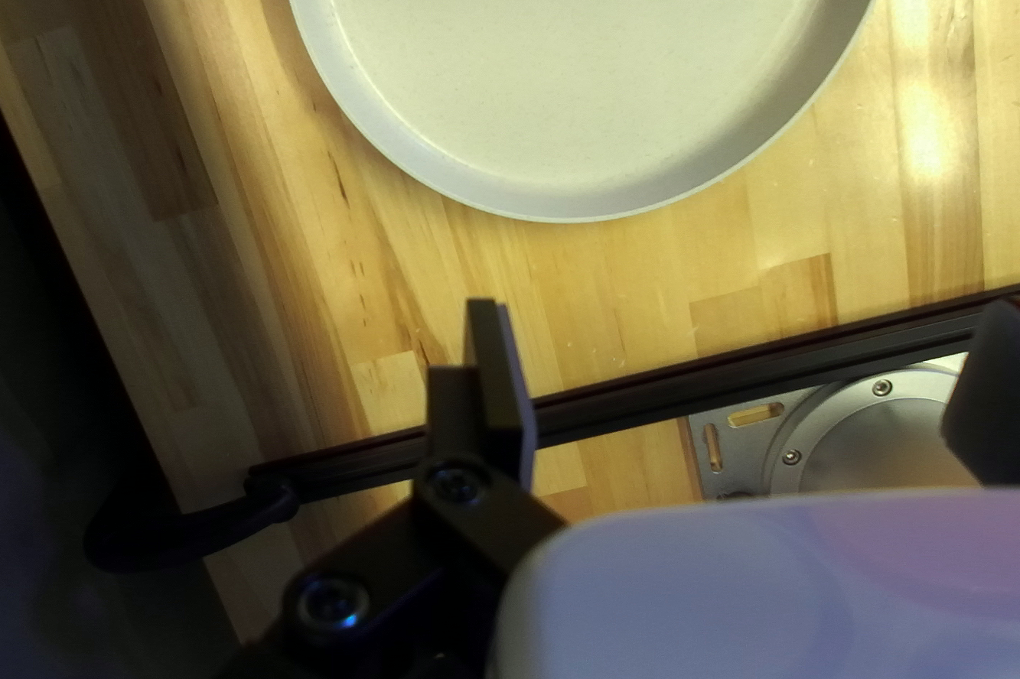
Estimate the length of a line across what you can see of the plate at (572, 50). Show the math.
Actual size ≈ 22.4 cm
Opposite edges: (314, 62), (839, 62)
Size in pixels = 839 - 314 = 525 px
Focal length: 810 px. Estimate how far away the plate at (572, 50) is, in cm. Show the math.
Distance from the camera = focal length × actual size / size in pixels = 810 × 22.4 / 525 = 34.6 cm
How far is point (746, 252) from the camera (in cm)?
39.5
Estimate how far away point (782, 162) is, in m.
0.379
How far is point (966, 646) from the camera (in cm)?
6.4
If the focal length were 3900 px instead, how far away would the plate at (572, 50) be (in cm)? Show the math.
Distance from the camera = focal length × actual size / size in pixels = 3900 × 22.4 / 525 = 166.4 cm
